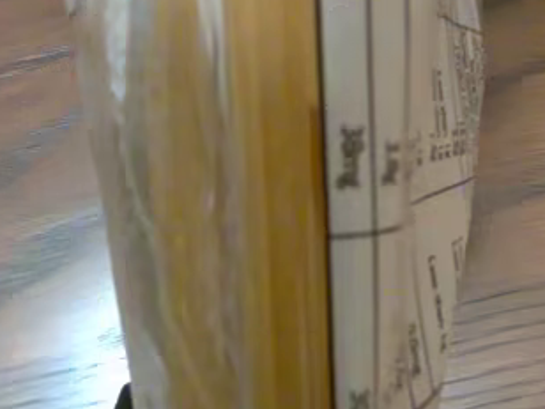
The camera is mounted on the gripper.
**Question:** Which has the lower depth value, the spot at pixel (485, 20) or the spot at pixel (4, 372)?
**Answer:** spot at pixel (485, 20)

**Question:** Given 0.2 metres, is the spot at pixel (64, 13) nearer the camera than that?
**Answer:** yes

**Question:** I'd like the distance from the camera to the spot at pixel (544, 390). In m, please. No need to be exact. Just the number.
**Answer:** 0.12

